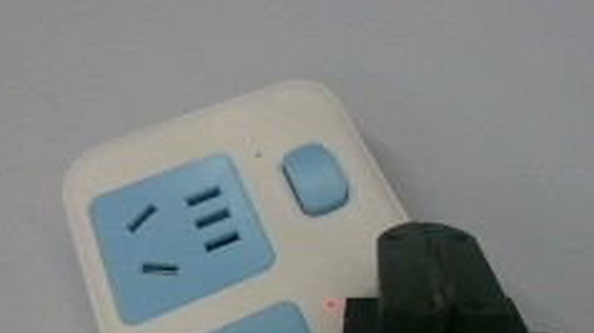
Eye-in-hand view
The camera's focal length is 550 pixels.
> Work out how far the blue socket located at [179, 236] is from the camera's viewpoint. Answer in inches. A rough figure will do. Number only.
5
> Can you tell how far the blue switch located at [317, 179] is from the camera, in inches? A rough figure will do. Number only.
5
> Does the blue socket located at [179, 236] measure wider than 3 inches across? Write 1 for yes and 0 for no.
0
